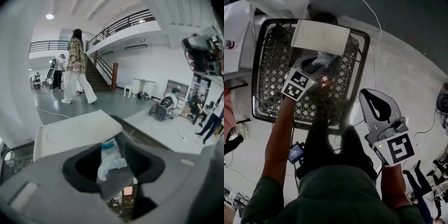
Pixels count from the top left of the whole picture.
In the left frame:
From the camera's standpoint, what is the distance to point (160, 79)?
2488 millimetres

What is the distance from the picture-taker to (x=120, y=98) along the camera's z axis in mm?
2223

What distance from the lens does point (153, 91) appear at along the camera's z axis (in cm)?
294.4

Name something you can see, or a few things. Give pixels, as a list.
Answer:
- packet (107, 159)

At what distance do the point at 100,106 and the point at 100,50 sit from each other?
439.3cm

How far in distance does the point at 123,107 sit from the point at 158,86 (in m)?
2.474

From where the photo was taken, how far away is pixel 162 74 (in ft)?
7.746

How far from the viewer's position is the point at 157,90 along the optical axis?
2771 mm

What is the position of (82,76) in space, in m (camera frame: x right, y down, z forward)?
(-0.581, -0.698, 1.141)

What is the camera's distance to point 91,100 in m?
1.345

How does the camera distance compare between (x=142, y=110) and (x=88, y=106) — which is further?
(x=142, y=110)

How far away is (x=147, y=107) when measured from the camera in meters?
1.826

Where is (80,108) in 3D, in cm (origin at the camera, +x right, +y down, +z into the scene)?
(-61.8, -6.4, 122.6)

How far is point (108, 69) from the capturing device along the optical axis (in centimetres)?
310.0

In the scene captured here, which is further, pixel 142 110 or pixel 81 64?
pixel 142 110

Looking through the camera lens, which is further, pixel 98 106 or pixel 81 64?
pixel 98 106

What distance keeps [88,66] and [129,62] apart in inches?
96.50

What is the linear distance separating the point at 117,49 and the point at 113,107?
14.277 feet
